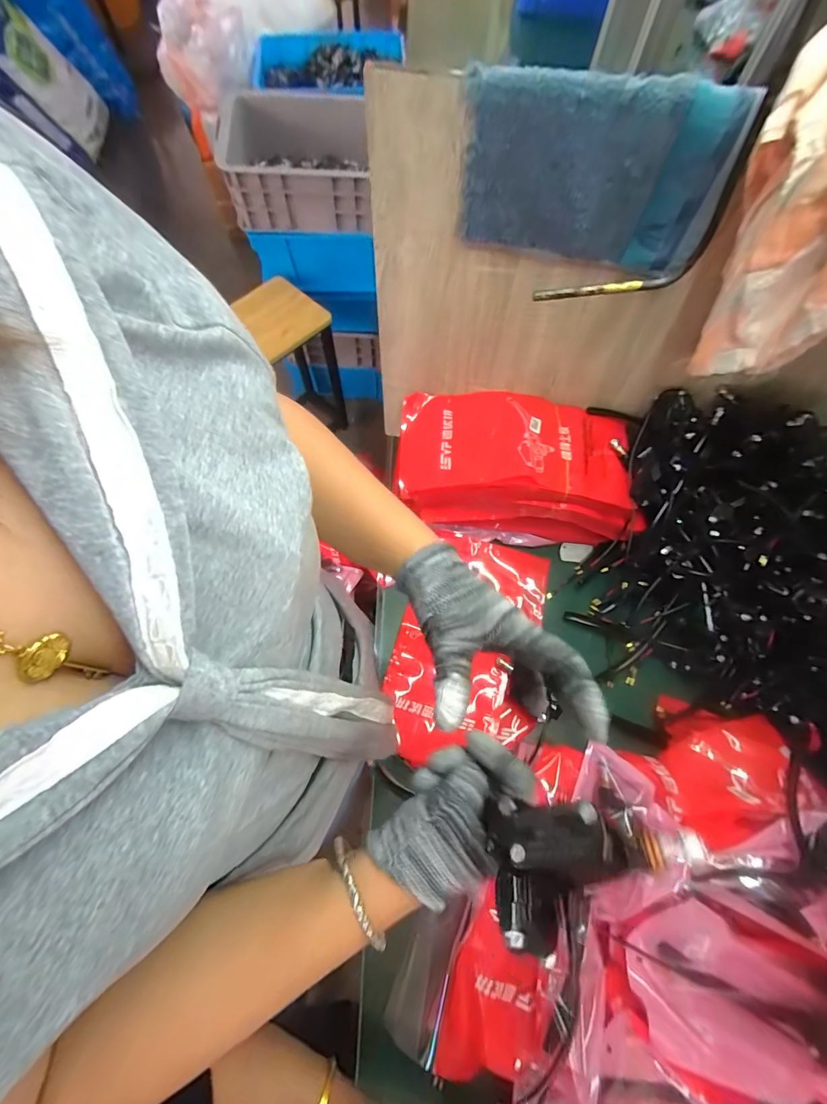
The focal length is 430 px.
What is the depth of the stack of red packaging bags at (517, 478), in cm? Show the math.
Opposite edges: (394, 483), (640, 514)
True size ~ 36.8 cm
Size in the image = sqrt((640 - 394)**2 + (514 - 483)**2) = 248 px
Distance = focal length * true size / size in the image = 430 * 36.8 / 248 = 63.8 cm
